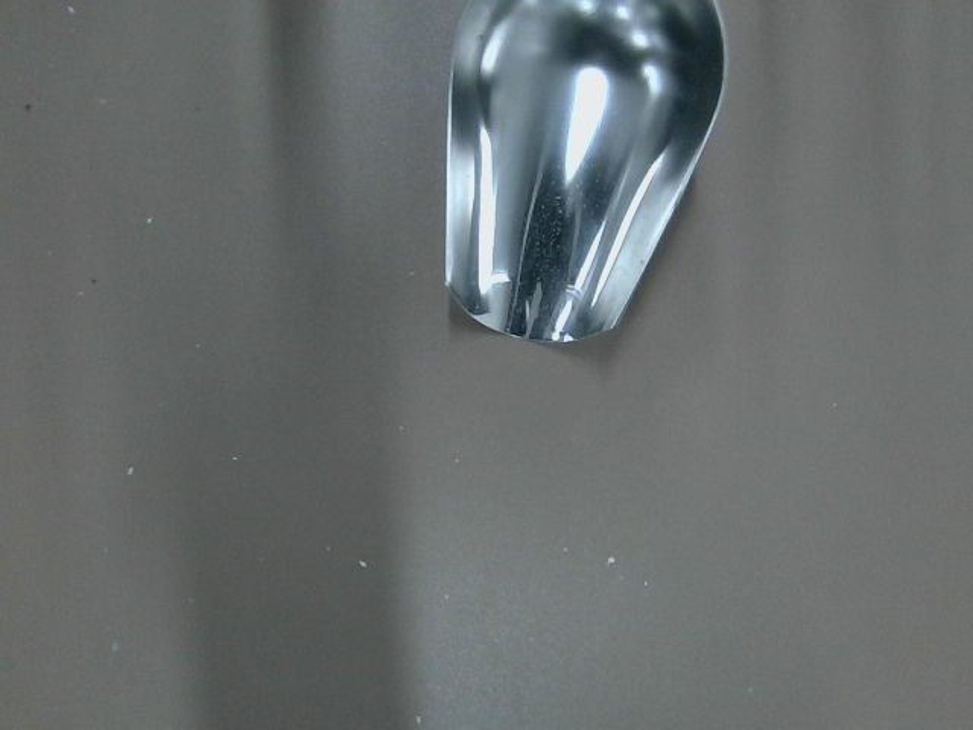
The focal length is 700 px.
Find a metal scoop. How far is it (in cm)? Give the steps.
Pixel: (579, 166)
Edge pixels: (446, 171), (694, 171)
Size in the image = 694 - 446 = 248 px
Actual size ~ 9.1 cm
Depth = focal length * actual size / size in the image = 700 * 9.1 / 248 = 25.7 cm
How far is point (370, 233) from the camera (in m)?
0.285
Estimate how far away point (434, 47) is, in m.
0.284
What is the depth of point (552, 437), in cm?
28.7
